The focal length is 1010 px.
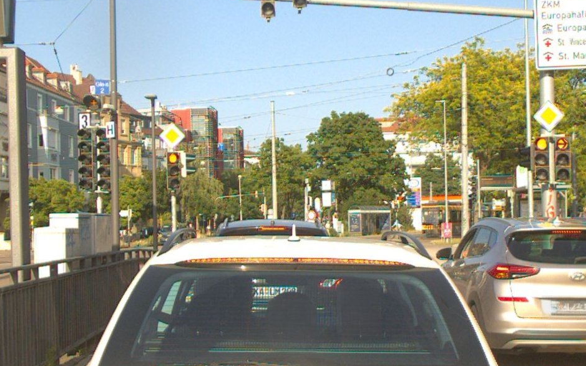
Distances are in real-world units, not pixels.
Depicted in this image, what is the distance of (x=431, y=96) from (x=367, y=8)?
163ft

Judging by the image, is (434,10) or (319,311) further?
(434,10)

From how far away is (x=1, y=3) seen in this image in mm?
8512

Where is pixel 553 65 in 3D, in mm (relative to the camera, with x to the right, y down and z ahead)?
(4938, -2120, 19146)

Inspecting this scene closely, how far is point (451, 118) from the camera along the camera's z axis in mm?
70470

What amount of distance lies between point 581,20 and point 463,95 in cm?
4831

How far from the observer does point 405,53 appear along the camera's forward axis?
99.6 feet

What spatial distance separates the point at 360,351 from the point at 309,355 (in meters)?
0.18

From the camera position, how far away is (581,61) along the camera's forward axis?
19083mm

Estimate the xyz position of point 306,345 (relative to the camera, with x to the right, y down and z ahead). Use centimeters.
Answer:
(5, 54, 350)

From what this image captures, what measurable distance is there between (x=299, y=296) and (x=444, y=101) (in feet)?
202

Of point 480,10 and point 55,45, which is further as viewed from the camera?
point 55,45

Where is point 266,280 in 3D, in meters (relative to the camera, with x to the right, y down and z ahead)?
(-0.10, 0.35, 3.71)

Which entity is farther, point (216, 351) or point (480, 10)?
point (480, 10)

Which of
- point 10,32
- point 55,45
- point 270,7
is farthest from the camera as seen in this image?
point 55,45

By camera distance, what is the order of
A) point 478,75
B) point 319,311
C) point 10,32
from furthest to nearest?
point 478,75, point 10,32, point 319,311

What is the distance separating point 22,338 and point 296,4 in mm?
12291

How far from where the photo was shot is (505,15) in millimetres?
19458

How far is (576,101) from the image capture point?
167 feet

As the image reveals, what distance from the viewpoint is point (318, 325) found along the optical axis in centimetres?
334

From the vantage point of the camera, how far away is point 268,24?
19.3 m

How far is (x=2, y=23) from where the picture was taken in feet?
27.9

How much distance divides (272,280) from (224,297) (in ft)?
0.64
